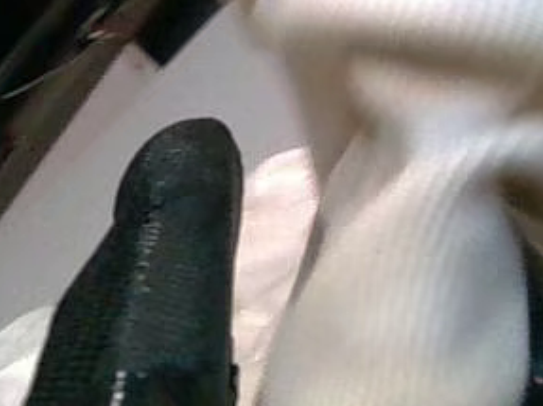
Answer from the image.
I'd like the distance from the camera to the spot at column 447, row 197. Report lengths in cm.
5.8 cm
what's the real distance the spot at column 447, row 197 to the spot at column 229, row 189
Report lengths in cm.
3.2 cm
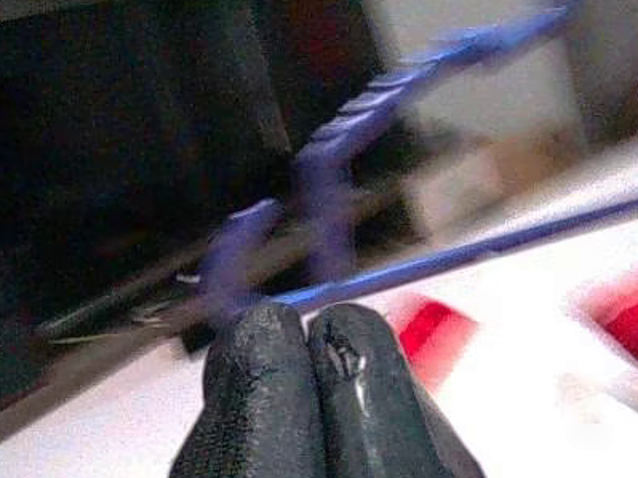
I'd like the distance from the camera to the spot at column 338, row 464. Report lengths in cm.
6.4 cm
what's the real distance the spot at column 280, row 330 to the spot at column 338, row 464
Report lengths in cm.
2.3 cm
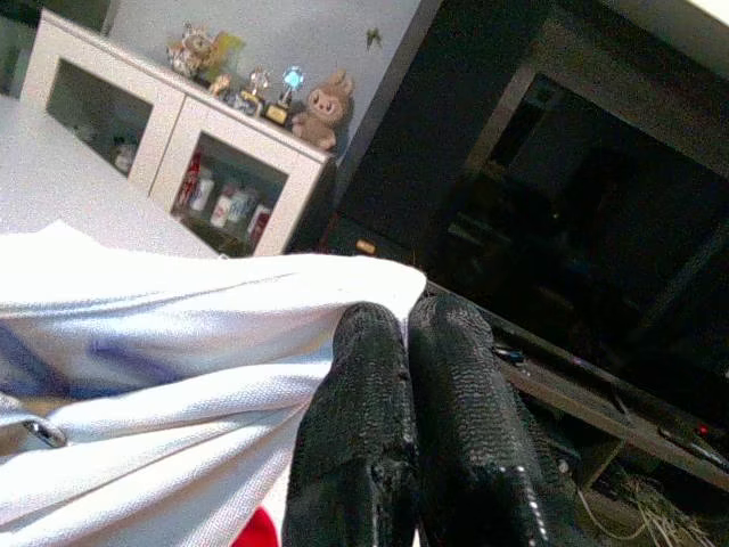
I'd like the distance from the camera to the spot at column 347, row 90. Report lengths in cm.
136.7 cm
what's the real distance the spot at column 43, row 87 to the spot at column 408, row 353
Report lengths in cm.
135.0 cm
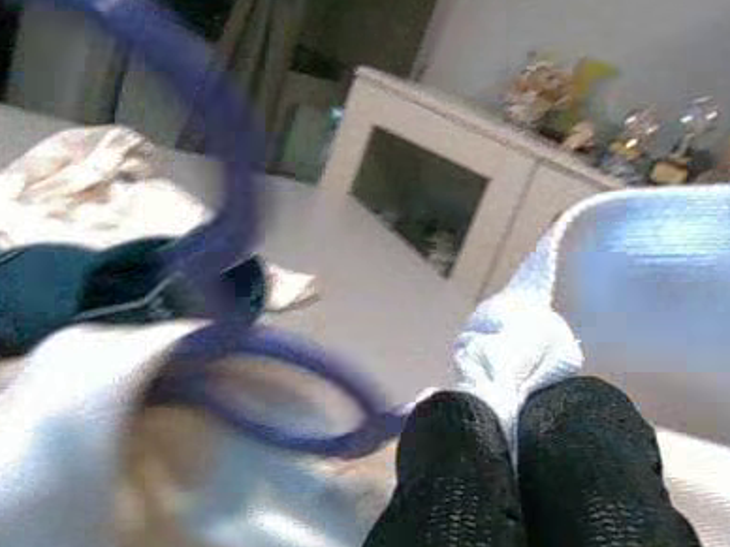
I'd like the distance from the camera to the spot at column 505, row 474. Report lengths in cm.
7.1 cm
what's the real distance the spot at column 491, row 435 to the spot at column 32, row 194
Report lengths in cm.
73.9 cm
